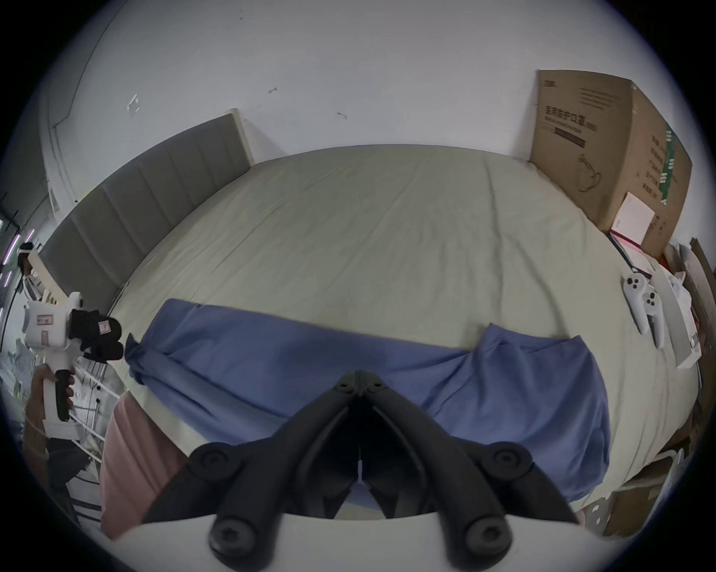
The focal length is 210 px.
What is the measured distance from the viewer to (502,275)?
10.34 inches

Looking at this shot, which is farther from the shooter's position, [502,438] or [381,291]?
[381,291]

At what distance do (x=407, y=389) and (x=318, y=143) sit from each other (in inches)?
44.76

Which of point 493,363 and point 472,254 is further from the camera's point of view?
point 472,254

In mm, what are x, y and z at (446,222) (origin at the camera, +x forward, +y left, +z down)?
(359, -165, -118)

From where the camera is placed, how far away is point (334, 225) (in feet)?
1.284

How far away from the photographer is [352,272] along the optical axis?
303 mm

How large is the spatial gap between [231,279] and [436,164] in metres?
0.666

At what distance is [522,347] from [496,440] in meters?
0.106

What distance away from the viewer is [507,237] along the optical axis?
1.037 ft

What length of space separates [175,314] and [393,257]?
1.295 ft

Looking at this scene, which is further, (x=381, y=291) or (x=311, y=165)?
(x=311, y=165)

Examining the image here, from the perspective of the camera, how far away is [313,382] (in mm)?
188

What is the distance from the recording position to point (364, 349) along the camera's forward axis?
0.699 ft

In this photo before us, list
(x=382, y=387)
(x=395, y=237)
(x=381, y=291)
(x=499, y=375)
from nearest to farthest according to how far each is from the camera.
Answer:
(x=382, y=387) < (x=499, y=375) < (x=381, y=291) < (x=395, y=237)

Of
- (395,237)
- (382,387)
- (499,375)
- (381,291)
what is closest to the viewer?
(382,387)

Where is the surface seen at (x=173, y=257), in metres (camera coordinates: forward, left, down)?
(0.441, 0.512, -0.081)

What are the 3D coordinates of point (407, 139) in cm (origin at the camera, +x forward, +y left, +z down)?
(82.3, -23.0, -68.8)

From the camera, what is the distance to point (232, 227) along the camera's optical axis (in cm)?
46.7

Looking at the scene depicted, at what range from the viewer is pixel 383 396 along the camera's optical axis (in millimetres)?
79

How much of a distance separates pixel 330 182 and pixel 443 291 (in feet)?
1.516

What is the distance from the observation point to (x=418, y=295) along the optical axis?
0.858 feet

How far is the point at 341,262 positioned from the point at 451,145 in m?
0.908
